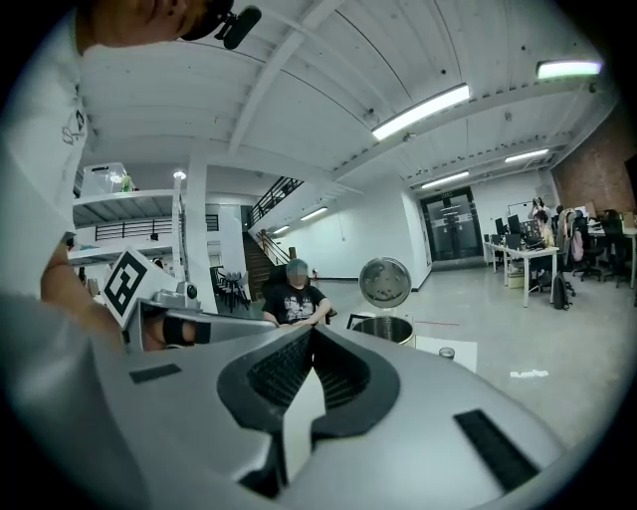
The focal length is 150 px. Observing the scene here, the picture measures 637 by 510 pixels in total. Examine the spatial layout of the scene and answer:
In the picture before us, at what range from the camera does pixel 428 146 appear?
2.12m

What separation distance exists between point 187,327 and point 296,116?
2.24 m

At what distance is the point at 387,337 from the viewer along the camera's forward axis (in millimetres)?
324

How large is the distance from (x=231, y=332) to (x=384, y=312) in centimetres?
34.7

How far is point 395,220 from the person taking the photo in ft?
10.67

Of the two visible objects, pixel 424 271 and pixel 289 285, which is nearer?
pixel 289 285

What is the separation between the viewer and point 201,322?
0.348 ft

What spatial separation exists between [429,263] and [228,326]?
564.0 cm

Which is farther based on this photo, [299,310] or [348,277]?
[348,277]

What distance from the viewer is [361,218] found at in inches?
154.02

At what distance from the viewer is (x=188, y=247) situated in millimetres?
1287

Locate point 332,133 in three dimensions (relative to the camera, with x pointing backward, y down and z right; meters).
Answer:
(-1.874, -1.762, 0.268)

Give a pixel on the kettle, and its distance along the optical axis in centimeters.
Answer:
(386,329), 32.7 centimeters

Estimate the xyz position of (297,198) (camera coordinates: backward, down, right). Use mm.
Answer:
(-4265, -1601, -524)

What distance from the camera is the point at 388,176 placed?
3234 mm

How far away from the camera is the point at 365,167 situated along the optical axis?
2.90m

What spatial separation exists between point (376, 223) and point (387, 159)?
5.022 feet
